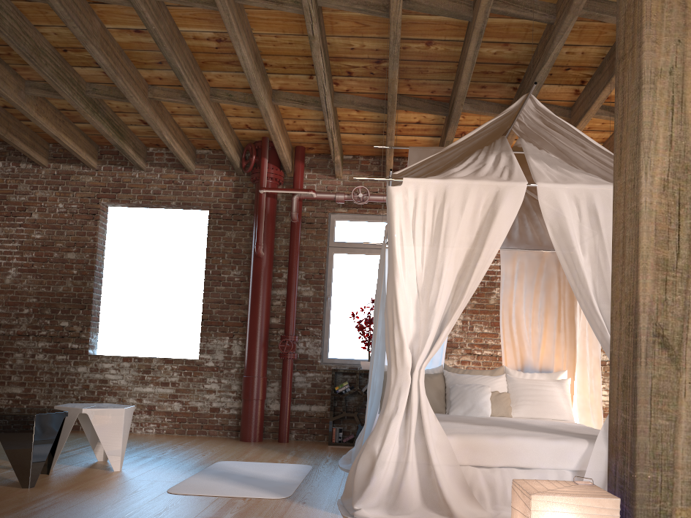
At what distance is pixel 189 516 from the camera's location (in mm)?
3653

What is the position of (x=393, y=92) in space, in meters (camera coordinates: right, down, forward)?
(0.41, -1.40, 5.58)

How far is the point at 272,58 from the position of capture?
570 cm

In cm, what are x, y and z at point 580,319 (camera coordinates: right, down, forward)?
(220, 57, 593)

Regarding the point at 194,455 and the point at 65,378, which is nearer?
the point at 194,455

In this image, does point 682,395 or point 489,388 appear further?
point 489,388

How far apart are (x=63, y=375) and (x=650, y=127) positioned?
7062 millimetres

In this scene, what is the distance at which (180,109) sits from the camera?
685cm

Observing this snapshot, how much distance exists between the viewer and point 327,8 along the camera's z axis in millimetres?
4947

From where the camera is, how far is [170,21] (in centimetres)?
517

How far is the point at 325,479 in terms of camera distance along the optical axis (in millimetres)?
4935

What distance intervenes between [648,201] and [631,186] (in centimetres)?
12

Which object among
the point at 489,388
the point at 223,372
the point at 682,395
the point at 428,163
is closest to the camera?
the point at 682,395

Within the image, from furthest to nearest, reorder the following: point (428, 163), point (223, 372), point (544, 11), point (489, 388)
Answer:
point (223, 372) → point (489, 388) → point (544, 11) → point (428, 163)

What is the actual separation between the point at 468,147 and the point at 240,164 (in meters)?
3.78

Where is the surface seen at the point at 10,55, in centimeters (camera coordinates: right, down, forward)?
(-294, -177, 597)

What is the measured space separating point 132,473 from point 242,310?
9.41 ft

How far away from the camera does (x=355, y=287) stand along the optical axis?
300 inches

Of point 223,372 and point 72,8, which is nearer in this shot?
point 72,8

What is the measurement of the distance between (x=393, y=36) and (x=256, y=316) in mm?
3589

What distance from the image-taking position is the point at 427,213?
406 centimetres

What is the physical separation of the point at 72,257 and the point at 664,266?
7.04 meters

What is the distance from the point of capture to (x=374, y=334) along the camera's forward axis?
5.96m
